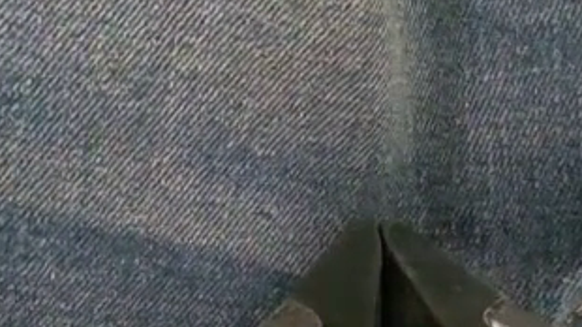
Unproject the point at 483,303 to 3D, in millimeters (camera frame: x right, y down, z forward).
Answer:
(23, 17, 72)

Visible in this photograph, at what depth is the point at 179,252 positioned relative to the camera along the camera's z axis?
0.10 metres

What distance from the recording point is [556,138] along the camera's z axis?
0.11 m

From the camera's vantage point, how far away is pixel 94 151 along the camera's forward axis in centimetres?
10.2

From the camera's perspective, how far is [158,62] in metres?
0.10

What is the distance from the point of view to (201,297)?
0.10 metres

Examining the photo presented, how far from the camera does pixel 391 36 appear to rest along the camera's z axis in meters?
0.11

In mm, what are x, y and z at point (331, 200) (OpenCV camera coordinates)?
(7, 6, 106)

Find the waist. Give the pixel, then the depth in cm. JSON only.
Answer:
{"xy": [278, 83], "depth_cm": 10.4}

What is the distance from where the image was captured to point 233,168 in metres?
0.10

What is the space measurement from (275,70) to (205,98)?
0.042 ft

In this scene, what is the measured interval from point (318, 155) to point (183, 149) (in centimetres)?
2.3

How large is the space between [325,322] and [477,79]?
61mm

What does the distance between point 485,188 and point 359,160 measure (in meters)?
0.02

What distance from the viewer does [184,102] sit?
0.10 m
